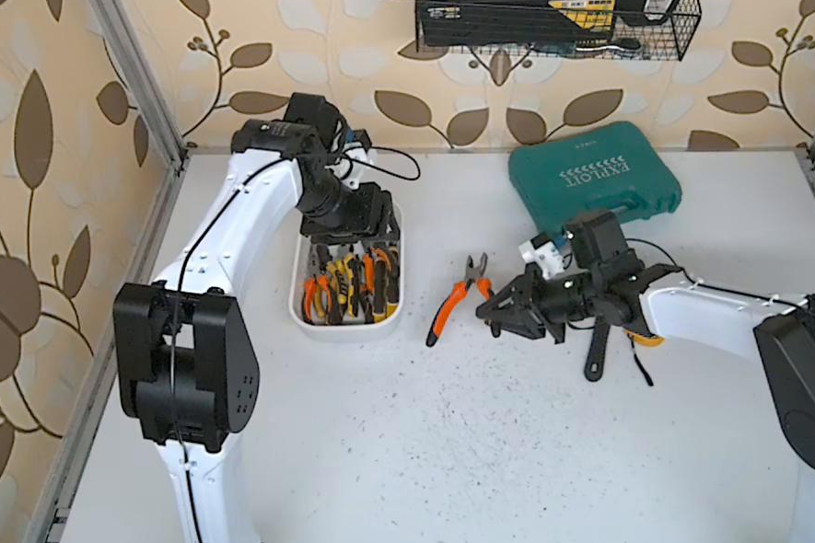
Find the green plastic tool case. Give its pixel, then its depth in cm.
(609, 173), 113.3 cm
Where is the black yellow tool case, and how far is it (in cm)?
(455, 14), 84.6 cm
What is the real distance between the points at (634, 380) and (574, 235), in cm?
27.7
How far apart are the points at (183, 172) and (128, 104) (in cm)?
15.7
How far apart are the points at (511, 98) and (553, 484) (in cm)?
63.4
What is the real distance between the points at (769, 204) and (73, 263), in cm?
109.8
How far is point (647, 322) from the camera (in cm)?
71.6
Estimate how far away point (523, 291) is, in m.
0.84
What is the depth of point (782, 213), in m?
1.16
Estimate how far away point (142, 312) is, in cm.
51.4
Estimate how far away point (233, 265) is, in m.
0.55
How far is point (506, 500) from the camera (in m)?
0.85
